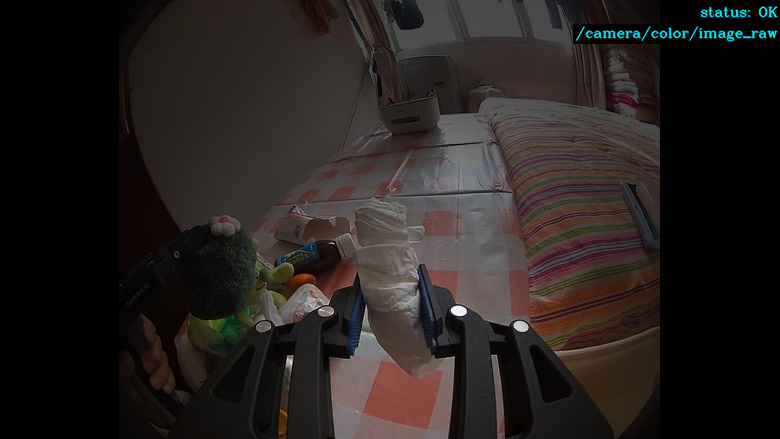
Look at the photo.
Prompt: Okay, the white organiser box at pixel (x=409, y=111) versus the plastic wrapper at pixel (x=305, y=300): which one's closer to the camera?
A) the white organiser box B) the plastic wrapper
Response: B)

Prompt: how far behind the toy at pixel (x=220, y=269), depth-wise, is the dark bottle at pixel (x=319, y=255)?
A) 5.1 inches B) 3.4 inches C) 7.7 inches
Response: A)

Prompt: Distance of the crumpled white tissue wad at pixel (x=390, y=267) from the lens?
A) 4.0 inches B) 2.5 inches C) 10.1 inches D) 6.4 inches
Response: A)

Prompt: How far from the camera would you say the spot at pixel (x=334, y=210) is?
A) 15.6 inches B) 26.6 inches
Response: A)

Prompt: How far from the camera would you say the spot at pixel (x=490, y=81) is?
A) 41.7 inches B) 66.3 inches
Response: B)

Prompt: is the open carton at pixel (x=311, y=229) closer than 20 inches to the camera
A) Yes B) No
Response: A)

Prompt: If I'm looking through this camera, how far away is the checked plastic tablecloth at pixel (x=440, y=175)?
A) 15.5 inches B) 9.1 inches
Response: A)

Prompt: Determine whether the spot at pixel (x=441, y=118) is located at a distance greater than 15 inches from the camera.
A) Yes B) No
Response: A)

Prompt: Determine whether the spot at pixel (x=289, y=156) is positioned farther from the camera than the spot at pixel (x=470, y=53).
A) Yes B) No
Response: B)

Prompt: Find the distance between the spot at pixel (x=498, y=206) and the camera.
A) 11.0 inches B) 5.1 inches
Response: A)

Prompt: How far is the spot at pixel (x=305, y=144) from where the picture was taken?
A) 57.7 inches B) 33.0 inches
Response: B)

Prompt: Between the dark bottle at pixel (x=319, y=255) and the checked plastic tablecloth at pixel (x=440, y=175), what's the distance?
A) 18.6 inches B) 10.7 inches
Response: B)

